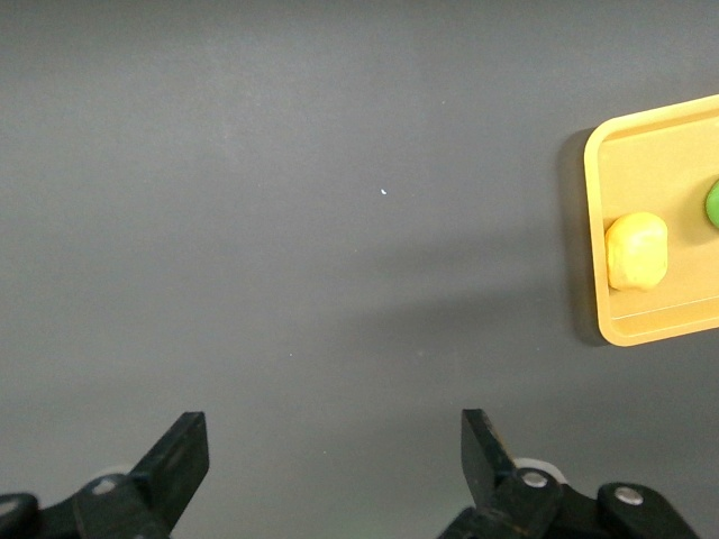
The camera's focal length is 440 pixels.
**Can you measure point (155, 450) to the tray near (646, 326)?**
about 0.568 m

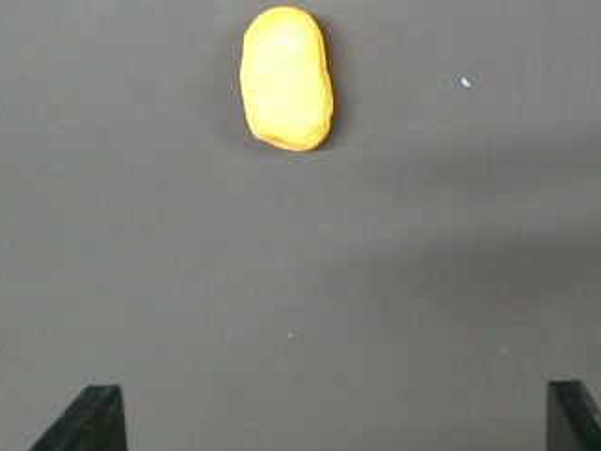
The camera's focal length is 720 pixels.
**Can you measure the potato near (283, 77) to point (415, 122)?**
about 0.101 m

